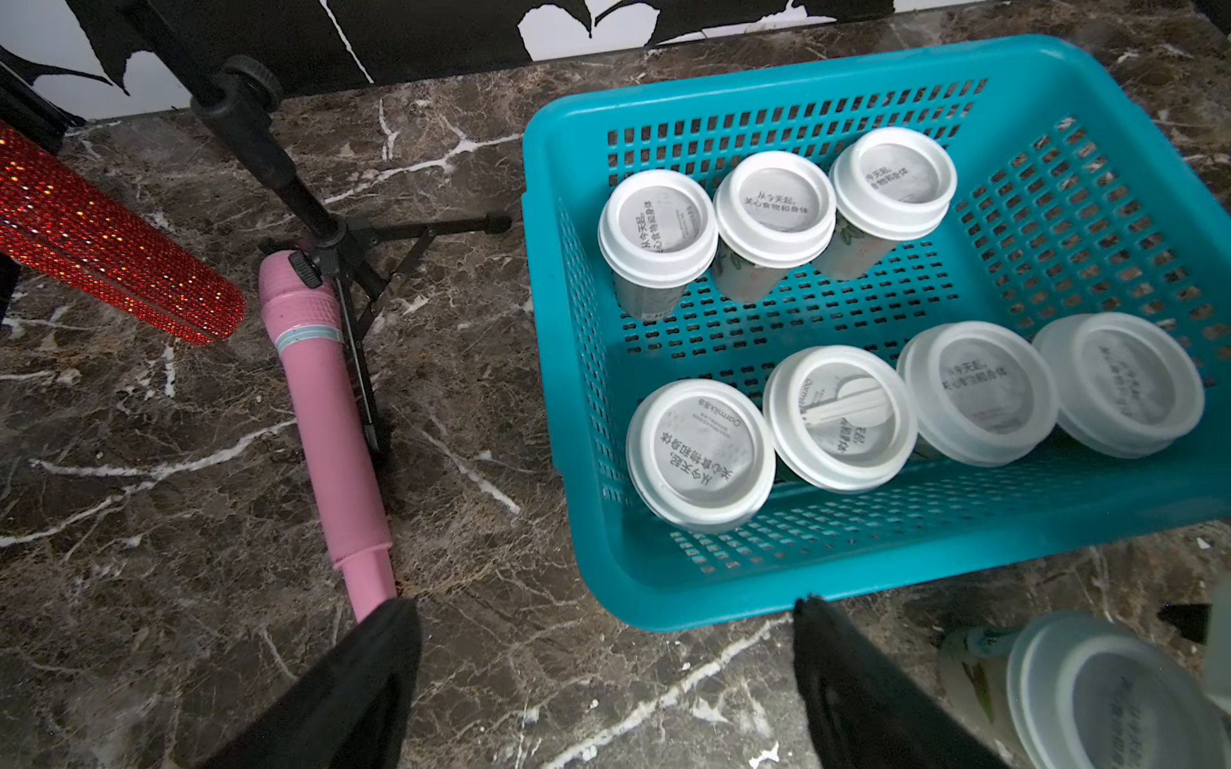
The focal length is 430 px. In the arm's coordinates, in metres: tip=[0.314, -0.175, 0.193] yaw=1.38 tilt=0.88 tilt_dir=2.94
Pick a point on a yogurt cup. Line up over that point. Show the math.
Yogurt cup: at (656, 222)
Where the gripper would land: (602, 600)
Offset right in the picture: about 0.033 m
Offset up in the picture: about 0.189 m
Picture right, in the arm's axes = (cos(yaw), sin(yaw)) = (cos(1.38), sin(1.38)) = (0.190, 0.982)
Picture up, in the arm's axes = (-sin(yaw), cos(yaw)) = (-0.982, 0.190)
Move = offset right * picture right + offset up * picture up = 0.033 * (0.190, 0.982) + 0.189 * (-0.982, 0.190) = (-0.179, 0.068) m
New position = tip + move = (0.314, -0.175) + (-0.179, 0.068) = (0.135, -0.107) m
Distance to move = sqrt((-0.179)^2 + 0.068^2) = 0.191 m
Lined up before moving (within 0.02 m)? 0.191 >= 0.02, so no
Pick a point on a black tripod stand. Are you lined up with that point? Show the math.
Black tripod stand: at (237, 97)
Where the gripper would land: (602, 600)
Offset right in the picture: about -0.153 m
Offset up in the picture: about 0.181 m
Picture right, in the arm's axes = (cos(yaw), sin(yaw)) = (cos(1.38), sin(1.38)) = (0.190, 0.982)
Picture up, in the arm's axes = (-sin(yaw), cos(yaw)) = (-0.982, 0.190)
Move = offset right * picture right + offset up * picture up = -0.153 * (0.190, 0.982) + 0.181 * (-0.982, 0.190) = (-0.207, -0.116) m
New position = tip + move = (0.314, -0.175) + (-0.207, -0.116) = (0.107, -0.291) m
Distance to move = sqrt((-0.207)^2 + (-0.116)^2) = 0.237 m
Lined up (within 0.02 m)? 0.237 >= 0.02, so no
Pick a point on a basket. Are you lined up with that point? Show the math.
Basket: at (1083, 222)
Where the gripper would land: (602, 600)
Offset right in the picture: about 0.297 m
Offset up in the picture: about 0.192 m
Picture right, in the arm's axes = (cos(yaw), sin(yaw)) = (cos(1.38), sin(1.38)) = (0.190, 0.982)
Picture up, in the arm's axes = (-sin(yaw), cos(yaw)) = (-0.982, 0.190)
Move = offset right * picture right + offset up * picture up = 0.297 * (0.190, 0.982) + 0.192 * (-0.982, 0.190) = (-0.132, 0.328) m
New position = tip + move = (0.314, -0.175) + (-0.132, 0.328) = (0.182, 0.153) m
Distance to move = sqrt((-0.132)^2 + 0.328^2) = 0.354 m
Lined up (within 0.02 m)? 0.354 >= 0.02, so no
